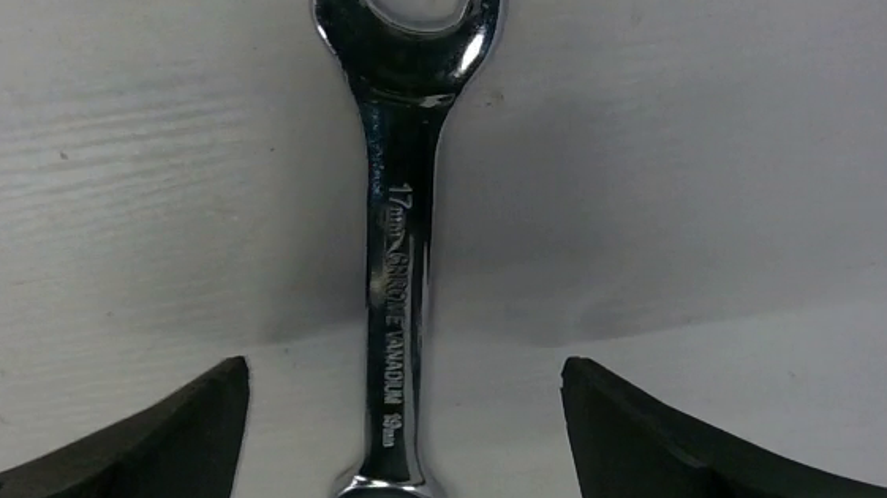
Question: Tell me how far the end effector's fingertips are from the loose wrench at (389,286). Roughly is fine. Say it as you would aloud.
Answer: Two centimetres

